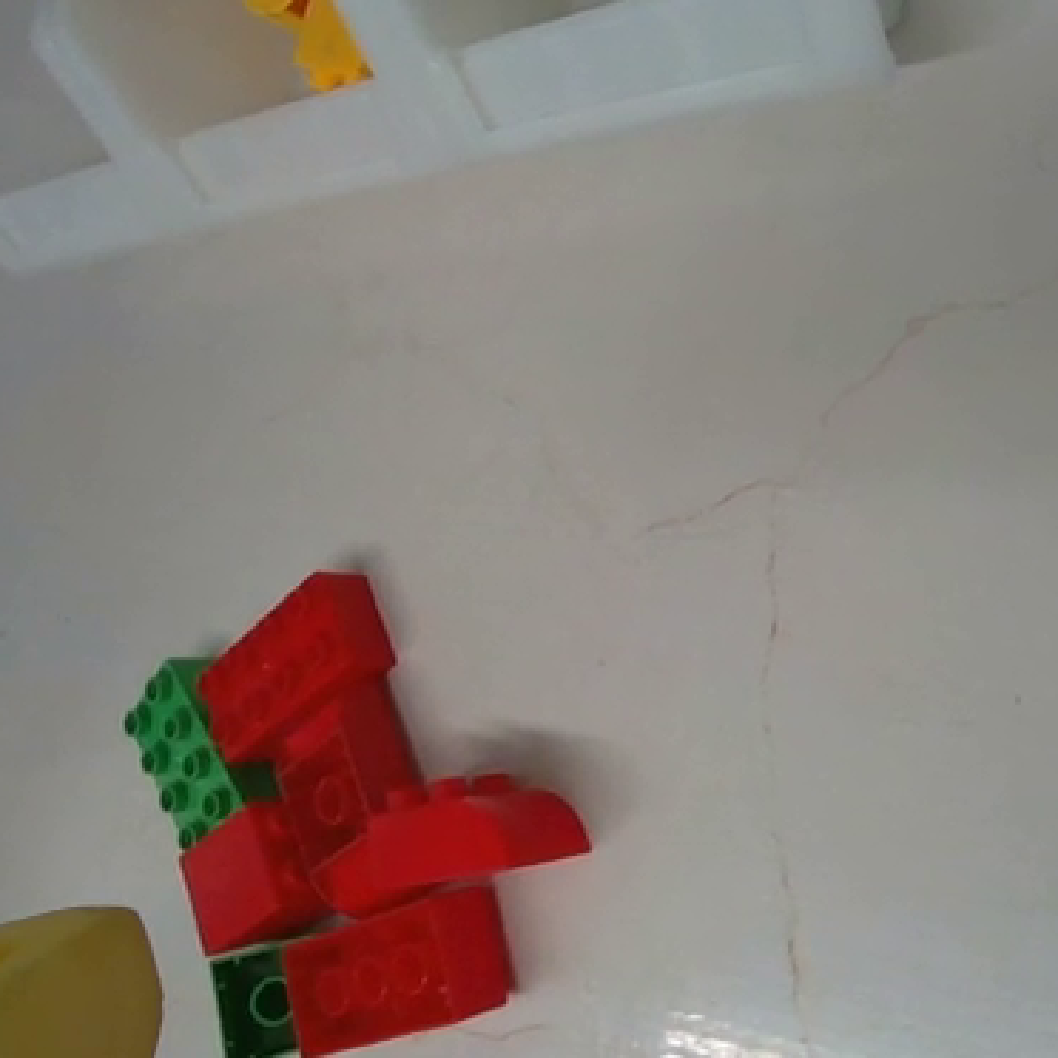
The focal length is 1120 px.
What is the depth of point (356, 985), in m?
0.30
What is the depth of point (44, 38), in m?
0.32
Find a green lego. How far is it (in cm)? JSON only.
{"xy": [251, 979], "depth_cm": 32.1}
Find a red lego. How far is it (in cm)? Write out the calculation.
Location: (416, 968)
Endpoints: (382, 913), (411, 1031)
Span in pixels = √((411 − 382)² + (1031 − 913)²) = 122 px
Physical span ≈ 3.1 cm
Distance from the camera = focal length × physical span / span in pixels = 1120 × 3.1 / 122 = 28.5 cm
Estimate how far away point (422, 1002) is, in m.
0.28
